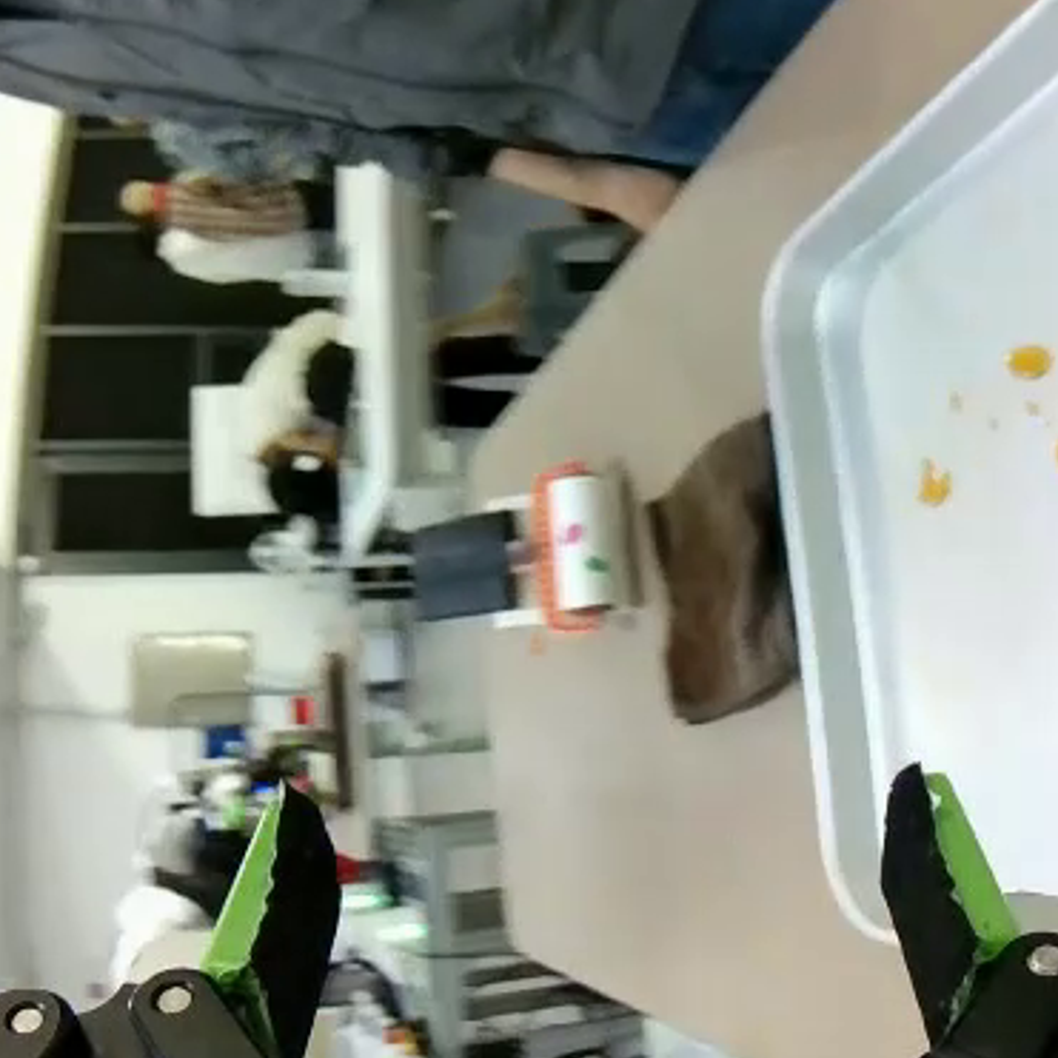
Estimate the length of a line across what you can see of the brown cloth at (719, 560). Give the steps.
True size ~ 16.2 cm
Edge pixels: (705, 450), (738, 707)
Apparent size = sqrt((738 - 705)**2 + (707 - 450)**2) = 259 px
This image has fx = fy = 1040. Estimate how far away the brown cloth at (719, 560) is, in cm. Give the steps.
Depth = focal length * true size / apparent size = 1040 * 16.2 / 259 = 65.1 cm
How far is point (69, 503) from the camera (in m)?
5.64
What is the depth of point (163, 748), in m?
5.42
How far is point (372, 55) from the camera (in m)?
0.64
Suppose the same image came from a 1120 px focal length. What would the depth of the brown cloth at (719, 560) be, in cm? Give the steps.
Depth = focal length * true size / apparent size = 1120 * 16.2 / 259 = 70.1 cm
